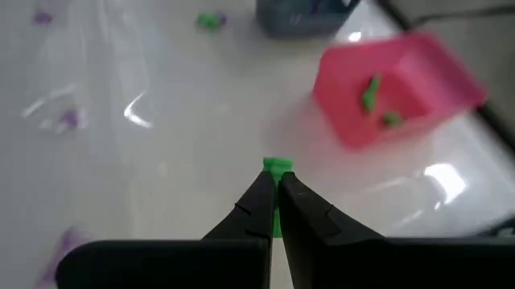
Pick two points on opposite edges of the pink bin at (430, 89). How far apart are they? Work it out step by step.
True size ≈ 19.4 cm
Edge pixels: (320, 104), (463, 67)
Size in pixels = √((463 − 320)² + (104 − 67)²) = 148 px
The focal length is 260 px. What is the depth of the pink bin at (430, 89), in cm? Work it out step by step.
Distance = focal length × true size / size in pixels = 260 × 19.4 / 148 = 34.1 cm
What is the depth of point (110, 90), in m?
0.318
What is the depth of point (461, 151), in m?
0.359
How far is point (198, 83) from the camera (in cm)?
34.4
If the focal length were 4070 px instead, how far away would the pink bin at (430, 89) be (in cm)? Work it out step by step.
Distance = focal length × true size / size in pixels = 4070 × 19.4 / 148 = 533.5 cm
